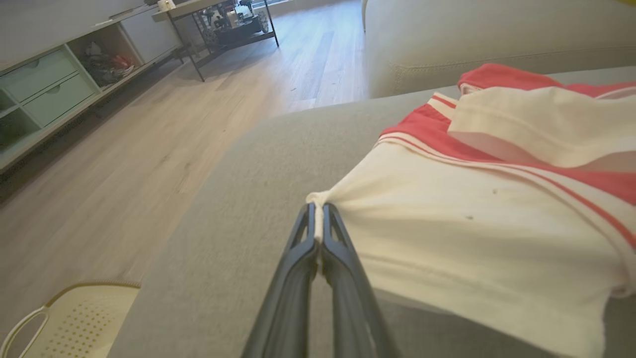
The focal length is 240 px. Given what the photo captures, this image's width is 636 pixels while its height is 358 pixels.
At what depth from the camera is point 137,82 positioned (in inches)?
76.99

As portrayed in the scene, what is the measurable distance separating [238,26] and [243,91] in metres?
1.068

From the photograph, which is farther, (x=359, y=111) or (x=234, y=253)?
(x=359, y=111)

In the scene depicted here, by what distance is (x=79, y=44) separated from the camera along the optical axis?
4.907 feet

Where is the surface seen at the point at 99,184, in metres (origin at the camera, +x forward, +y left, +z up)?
(0.987, 0.908, -0.056)

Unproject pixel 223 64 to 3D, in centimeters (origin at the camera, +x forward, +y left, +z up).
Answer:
(176.6, 67.6, 77.5)

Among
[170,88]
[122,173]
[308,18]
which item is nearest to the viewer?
[122,173]

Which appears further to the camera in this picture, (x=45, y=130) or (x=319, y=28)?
(x=319, y=28)

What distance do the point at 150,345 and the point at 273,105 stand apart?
1.079 metres

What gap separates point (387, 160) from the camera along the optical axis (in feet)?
0.463

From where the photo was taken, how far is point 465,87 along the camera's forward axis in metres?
0.211

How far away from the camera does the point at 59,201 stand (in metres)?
0.965

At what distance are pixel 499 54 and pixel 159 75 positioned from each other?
227.9cm

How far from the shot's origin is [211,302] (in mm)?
173

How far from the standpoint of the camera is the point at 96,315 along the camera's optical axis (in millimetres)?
555

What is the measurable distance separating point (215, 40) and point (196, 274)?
231.4 centimetres

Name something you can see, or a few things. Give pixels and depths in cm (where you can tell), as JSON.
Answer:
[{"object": "pale perforated basket", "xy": [69, 322], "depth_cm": 50.5}, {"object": "white cloth", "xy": [466, 219]}]

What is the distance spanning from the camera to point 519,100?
0.145 meters
